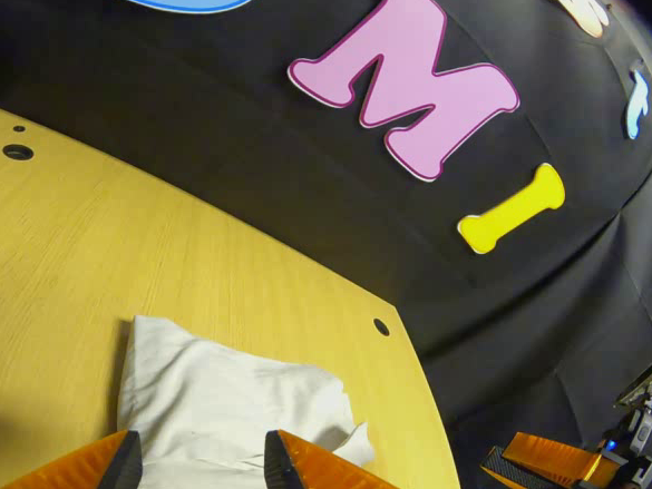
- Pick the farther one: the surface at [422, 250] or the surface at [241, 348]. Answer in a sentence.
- The more distant is the surface at [422, 250].
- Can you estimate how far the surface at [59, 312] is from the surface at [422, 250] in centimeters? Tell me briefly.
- Estimated: 77.9 centimetres.
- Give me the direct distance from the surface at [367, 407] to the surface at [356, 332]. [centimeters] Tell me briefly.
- Around 20.5 centimetres, point to point.
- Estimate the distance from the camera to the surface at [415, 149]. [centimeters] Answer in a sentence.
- The camera is 62.6 centimetres from the surface at [415, 149].
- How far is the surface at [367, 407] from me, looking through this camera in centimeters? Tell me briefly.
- 57.7 centimetres from the camera.
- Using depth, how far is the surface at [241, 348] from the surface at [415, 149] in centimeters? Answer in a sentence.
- I get 48.5 centimetres.
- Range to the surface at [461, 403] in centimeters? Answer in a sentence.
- The depth is 112.2 centimetres.
